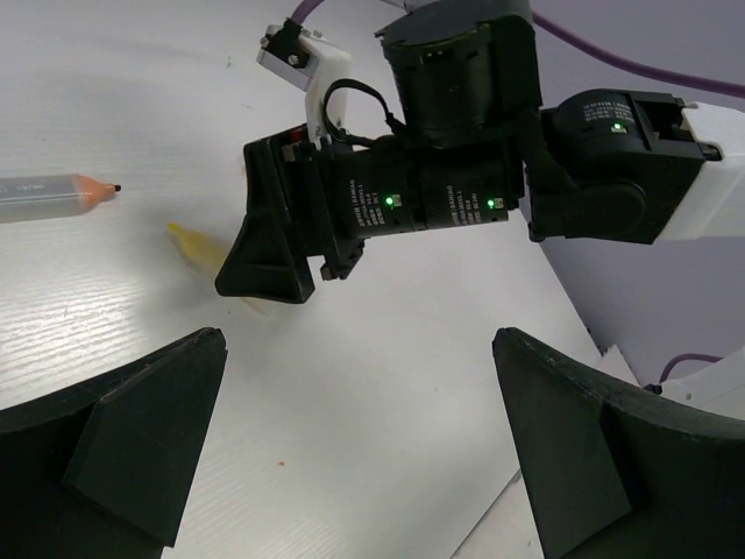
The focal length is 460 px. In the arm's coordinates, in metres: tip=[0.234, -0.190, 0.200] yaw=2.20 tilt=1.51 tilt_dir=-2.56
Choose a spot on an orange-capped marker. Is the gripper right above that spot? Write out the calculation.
Orange-capped marker: pixel (65, 195)
Going straight down, the gripper lands at: (172, 455)
Gap right in the image ≈ -0.108 m
Gap up in the image ≈ 0.139 m
Image right, in the arm's axes = (cos(yaw), sin(yaw)) = (cos(2.20), sin(2.20)) = (-0.589, 0.808)
Image up, in the arm's axes = (-sin(yaw), cos(yaw)) = (-0.808, -0.589)
Move = gap right × image right + gap up × image up = -0.108 × (-0.589, 0.808) + 0.139 × (-0.808, -0.589) = (-0.049, -0.169) m
Goal = tip + move = (0.234, -0.190) + (-0.049, -0.169) = (0.185, -0.359) m
Distance to move = √((-0.049)² + (-0.169)²) = 0.176 m
Lined up (within 0.02 m)? 0.176 ≥ 0.02, so no
